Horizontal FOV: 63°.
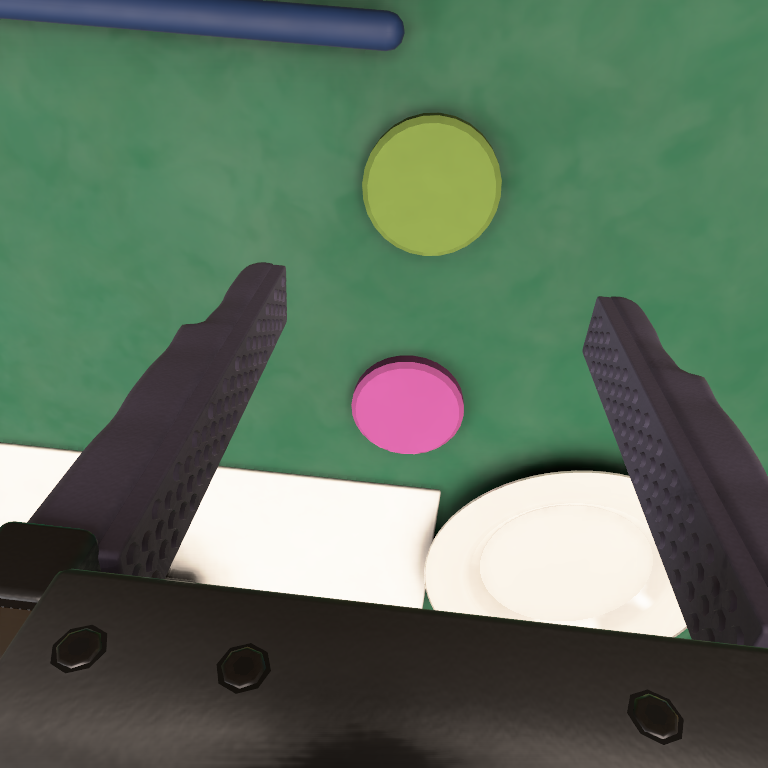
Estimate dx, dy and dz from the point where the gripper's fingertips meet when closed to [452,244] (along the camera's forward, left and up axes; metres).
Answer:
(0.167, -0.023, 0.055)

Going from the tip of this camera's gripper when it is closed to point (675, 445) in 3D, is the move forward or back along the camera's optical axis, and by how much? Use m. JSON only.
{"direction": "back", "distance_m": 0.059}

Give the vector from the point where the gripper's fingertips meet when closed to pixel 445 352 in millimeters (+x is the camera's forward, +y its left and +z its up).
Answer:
(215, -24, -1)

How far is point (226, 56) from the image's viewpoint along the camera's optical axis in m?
0.303

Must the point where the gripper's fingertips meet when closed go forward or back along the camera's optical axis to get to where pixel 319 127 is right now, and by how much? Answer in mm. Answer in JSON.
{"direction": "forward", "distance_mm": 151}

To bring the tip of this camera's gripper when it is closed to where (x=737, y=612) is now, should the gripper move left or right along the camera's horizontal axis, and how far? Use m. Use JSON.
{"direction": "right", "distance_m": 0.033}

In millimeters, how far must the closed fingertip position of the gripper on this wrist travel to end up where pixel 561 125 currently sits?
192

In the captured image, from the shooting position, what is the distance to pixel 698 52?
0.286 metres

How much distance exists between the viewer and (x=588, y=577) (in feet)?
1.541

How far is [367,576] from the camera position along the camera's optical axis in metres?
0.491

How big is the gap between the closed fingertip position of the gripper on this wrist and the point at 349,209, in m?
0.191

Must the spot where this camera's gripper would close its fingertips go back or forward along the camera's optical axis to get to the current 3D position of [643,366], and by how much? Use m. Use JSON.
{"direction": "back", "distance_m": 0.036}

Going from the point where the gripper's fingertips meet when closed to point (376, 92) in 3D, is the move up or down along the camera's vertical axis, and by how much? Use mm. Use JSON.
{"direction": "up", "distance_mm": 124}

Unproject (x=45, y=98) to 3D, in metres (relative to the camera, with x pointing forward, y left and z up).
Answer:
(0.320, 0.175, 0.147)

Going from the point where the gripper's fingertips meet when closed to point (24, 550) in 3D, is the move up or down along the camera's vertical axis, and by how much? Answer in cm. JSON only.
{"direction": "down", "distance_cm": 4.0}

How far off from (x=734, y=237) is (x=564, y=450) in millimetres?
162

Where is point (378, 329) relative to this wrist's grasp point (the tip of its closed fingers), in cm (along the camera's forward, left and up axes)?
(21.0, 1.7, 1.3)

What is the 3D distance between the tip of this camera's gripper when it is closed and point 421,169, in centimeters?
17.1

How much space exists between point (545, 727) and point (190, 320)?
0.363 metres

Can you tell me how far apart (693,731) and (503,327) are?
12.77 inches
